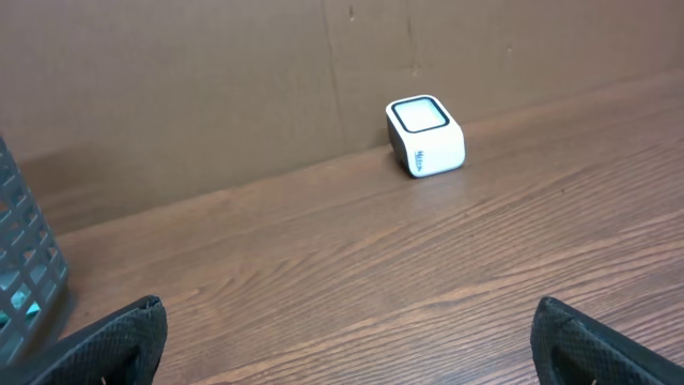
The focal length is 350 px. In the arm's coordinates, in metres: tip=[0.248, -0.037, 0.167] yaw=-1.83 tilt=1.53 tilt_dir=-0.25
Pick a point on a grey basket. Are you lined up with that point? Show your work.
Grey basket: pixel (34, 271)
Going straight down, the gripper lands: below the image
Offset right in the image ≈ -0.312 m
Offset up in the image ≈ 0.182 m
Image right, in the arm's axes = (cos(yaw), sin(yaw)) = (cos(-1.83), sin(-1.83)) = (-0.256, -0.967)
Image up, in the arm's axes = (-sin(yaw), cos(yaw)) = (0.967, -0.256)
Move = offset right × image right + offset up × image up = -0.312 × (-0.256, -0.967) + 0.182 × (0.967, -0.256) = (0.256, 0.255) m
New position = tip + move = (0.248, -0.037) + (0.256, 0.255) = (0.504, 0.218) m
Length of the move = √(0.256² + 0.255²) = 0.361 m
Lined up (within 0.02 m)? 0.361 ≥ 0.02, so no
